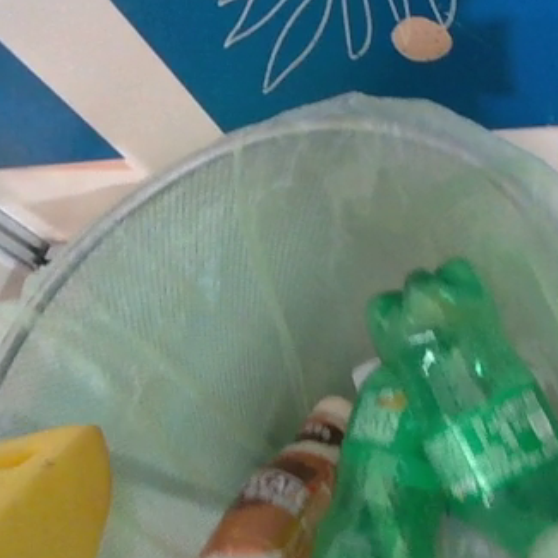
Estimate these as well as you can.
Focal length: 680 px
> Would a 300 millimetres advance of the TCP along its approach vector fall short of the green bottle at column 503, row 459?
No.
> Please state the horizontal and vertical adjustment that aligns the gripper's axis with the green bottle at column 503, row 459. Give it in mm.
right 60, then down 144
